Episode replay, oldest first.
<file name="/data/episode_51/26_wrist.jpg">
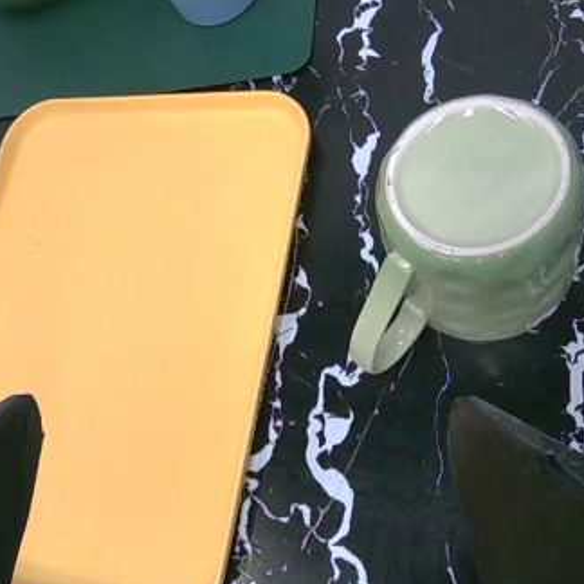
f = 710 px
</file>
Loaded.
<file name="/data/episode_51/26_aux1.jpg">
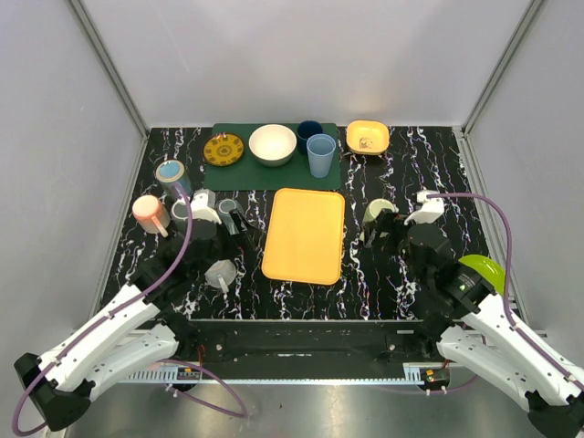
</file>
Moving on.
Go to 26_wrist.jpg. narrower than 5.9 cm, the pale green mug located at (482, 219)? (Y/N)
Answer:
N
